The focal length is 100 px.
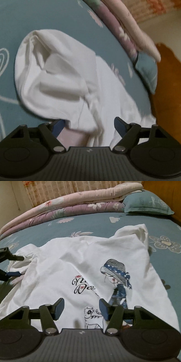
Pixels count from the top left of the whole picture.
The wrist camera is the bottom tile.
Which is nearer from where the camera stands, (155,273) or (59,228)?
(155,273)

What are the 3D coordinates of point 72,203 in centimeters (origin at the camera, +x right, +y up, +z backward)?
(-14.1, 59.8, -74.9)

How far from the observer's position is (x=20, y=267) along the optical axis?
13.24 inches

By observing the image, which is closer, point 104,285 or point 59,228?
point 104,285

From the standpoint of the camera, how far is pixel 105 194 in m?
0.672

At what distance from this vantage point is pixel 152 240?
35.1 cm

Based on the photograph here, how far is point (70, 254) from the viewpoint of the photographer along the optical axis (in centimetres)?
28.3

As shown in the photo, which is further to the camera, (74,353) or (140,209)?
(140,209)

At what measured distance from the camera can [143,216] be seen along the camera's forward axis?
608 millimetres

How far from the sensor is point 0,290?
0.256 meters

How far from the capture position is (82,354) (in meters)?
0.036

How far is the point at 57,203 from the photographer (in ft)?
2.437

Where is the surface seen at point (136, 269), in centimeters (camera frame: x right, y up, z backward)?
(10.3, 0.5, -21.7)

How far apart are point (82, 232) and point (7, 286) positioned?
393 millimetres

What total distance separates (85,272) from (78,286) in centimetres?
4.2

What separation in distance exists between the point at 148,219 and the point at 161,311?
0.632m

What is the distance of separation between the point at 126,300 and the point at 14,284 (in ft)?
1.085

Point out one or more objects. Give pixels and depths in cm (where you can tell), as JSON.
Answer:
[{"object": "teal pillow", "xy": [148, 204], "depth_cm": 55.3}, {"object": "bed", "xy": [104, 226], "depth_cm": 49.4}, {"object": "patterned curtain", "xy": [57, 190], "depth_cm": 172.1}, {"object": "cream wall", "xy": [6, 202]}]
